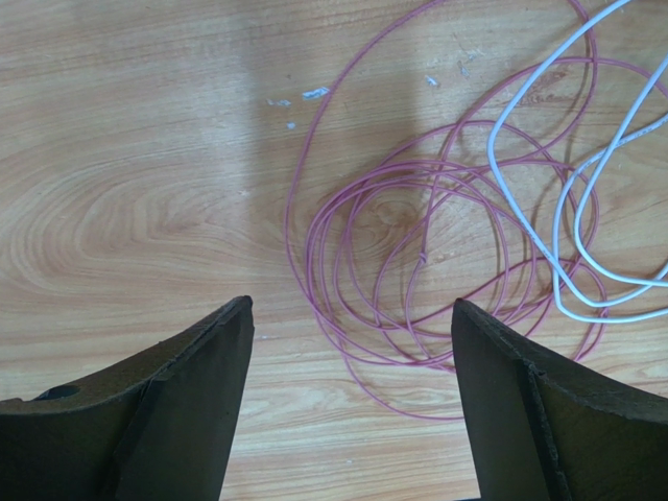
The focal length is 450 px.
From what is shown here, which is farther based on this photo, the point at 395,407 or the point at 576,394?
the point at 395,407

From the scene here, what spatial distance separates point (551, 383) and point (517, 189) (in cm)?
9.8

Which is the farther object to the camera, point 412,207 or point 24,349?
point 24,349

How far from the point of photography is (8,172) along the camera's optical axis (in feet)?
0.538

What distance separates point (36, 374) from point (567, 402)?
0.217m

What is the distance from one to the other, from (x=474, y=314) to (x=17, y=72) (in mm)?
163

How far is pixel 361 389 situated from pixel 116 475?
0.147m

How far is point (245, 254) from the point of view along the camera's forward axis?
17.5cm

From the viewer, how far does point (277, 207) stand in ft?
0.546

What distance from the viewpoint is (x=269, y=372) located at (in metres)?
0.199

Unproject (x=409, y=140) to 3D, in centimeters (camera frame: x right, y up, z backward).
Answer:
(2.6, 3.8, -15.5)

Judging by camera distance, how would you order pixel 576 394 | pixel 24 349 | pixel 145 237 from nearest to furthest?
pixel 576 394, pixel 145 237, pixel 24 349

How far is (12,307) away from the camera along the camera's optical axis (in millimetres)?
188

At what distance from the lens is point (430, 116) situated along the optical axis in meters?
0.151

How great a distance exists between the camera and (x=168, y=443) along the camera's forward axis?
82mm

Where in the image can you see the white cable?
(558, 209)

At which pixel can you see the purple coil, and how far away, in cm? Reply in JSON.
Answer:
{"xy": [420, 251], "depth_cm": 17.2}

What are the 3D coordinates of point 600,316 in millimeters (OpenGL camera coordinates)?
(112, -28, -182)

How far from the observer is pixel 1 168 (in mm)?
163
